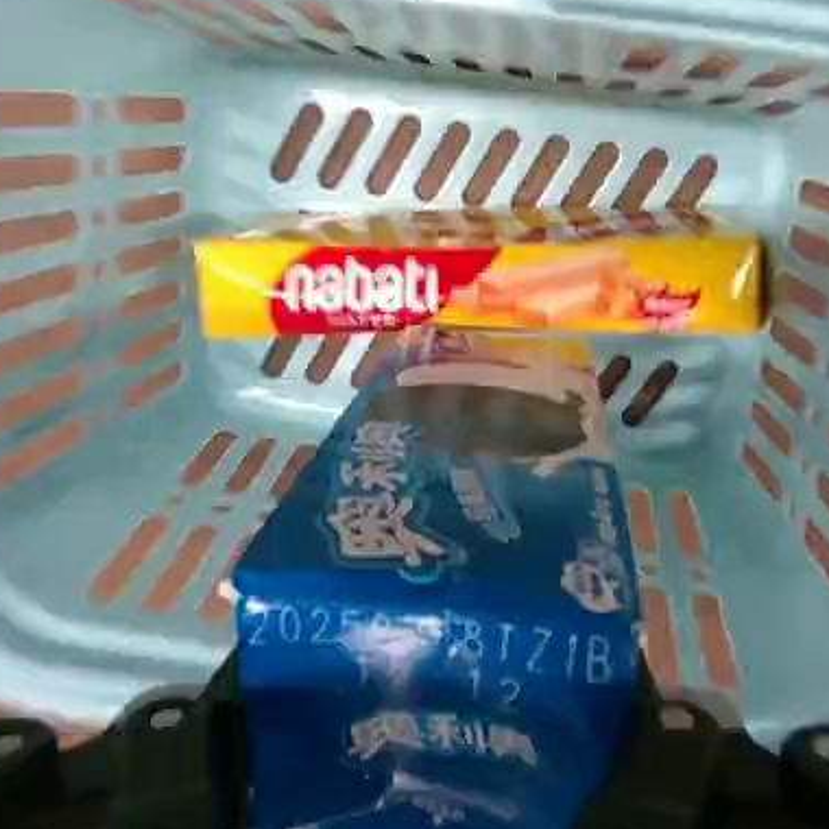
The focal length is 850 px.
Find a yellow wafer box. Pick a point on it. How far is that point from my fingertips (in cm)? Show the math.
Where the fingertips would meet: at (449, 638), depth: about 15.6 cm
Yellow wafer box: at (474, 284), depth: about 29.8 cm
Forward = object depth - fingertip depth = 29.8 - 15.6 = 14.2 cm
Right of the fingertips: about 0.1 cm
Down from the fingertips: about -7.8 cm
Total distance = sqrt(forward^2 + right^2 + down^2) = sqrt(14.2^2 + 0.1^2 + (-7.8)^2) = 16.2 cm
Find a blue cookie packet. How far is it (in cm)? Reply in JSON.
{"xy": [437, 679], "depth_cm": 11.3}
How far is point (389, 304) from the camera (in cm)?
30.0
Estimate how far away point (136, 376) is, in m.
0.350
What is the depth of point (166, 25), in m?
0.292
